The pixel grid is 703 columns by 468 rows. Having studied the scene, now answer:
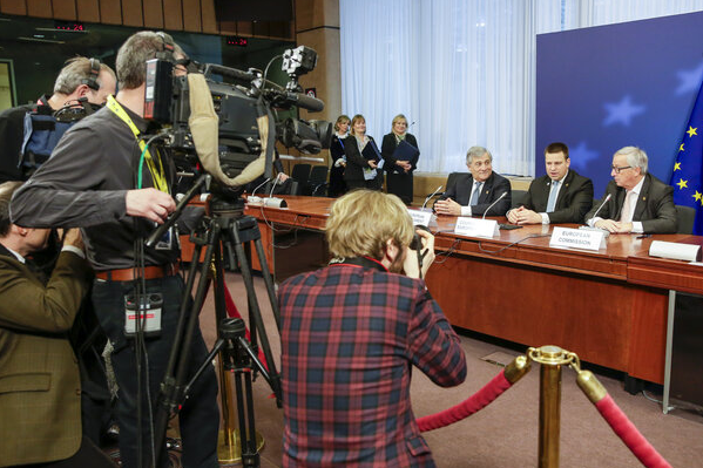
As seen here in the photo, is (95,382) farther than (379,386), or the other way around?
(95,382)

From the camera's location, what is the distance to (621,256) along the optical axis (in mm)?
2452

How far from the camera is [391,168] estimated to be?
6.16 m

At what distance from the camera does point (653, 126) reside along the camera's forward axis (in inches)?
172

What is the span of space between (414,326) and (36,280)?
1.03m

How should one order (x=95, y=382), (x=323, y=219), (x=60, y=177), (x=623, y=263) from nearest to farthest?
(x=60, y=177) → (x=95, y=382) → (x=623, y=263) → (x=323, y=219)

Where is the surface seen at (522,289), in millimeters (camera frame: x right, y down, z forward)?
(890, 286, 2943)

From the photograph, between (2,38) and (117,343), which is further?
(2,38)

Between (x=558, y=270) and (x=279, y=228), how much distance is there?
2.45 meters

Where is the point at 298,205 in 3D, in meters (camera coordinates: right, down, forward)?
(-0.42, -0.23, 4.66)

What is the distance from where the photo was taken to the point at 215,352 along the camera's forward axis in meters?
1.60

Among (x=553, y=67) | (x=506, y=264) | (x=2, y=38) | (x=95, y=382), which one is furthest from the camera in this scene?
(x=2, y=38)

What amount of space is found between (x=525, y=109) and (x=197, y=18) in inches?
172

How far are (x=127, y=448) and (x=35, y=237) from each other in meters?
0.62

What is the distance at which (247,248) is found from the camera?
5.63ft

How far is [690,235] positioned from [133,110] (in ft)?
9.31

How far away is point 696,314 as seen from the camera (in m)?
2.24

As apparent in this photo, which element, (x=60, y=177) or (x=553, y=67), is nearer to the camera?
(x=60, y=177)

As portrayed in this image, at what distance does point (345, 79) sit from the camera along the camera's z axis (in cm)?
772

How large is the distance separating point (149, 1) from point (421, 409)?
6381 millimetres

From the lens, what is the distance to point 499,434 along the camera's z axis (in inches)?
91.5

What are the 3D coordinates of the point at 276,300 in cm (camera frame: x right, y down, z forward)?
(-19, 17, 146)

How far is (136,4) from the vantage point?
23.0 ft
